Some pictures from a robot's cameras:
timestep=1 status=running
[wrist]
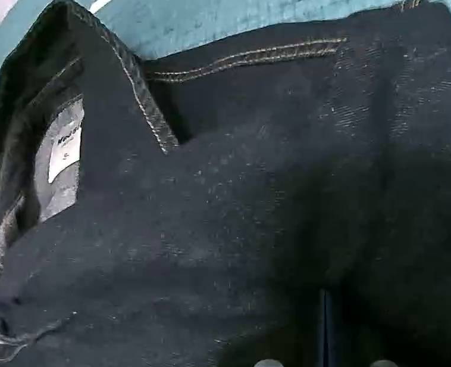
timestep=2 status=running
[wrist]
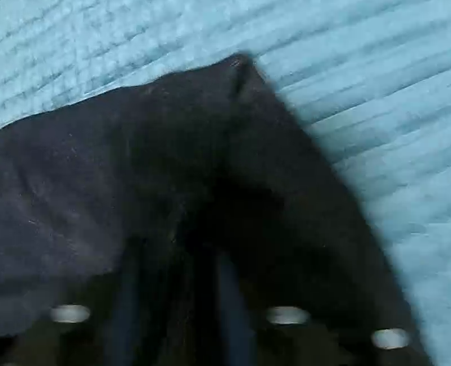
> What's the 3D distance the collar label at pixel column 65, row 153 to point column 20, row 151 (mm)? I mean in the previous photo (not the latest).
67mm
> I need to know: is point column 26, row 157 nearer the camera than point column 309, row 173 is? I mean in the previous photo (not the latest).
nope
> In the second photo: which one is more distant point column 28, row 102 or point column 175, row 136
point column 28, row 102
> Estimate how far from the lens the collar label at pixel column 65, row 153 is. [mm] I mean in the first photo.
253mm
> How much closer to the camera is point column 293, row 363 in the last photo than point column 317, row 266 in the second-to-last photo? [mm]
47mm
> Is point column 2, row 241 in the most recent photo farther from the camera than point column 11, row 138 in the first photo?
nope
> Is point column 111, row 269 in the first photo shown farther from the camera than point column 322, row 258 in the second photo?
yep
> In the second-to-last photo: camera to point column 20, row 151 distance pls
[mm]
282mm
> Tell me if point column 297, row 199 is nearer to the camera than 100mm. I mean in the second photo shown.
nope
